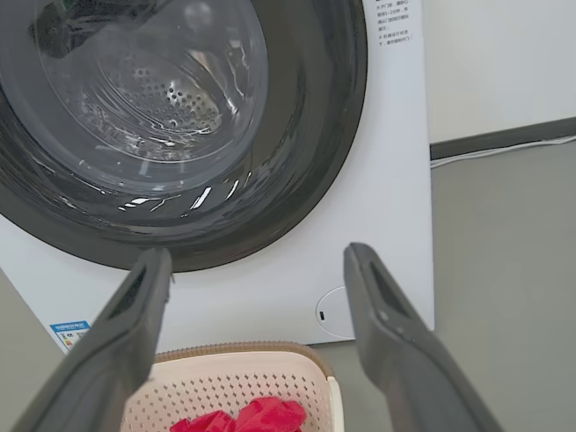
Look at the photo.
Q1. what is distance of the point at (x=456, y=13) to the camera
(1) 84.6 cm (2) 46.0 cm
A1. 1

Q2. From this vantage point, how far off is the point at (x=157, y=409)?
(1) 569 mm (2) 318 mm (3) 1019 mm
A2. 1

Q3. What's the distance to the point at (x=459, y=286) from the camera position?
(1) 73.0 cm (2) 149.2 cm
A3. 1

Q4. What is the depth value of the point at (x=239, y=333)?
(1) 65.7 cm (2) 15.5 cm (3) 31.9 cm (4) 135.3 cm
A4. 1

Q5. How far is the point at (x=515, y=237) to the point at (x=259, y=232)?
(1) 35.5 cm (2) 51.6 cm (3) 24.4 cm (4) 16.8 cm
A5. 2

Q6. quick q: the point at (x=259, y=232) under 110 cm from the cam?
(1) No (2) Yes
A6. 2

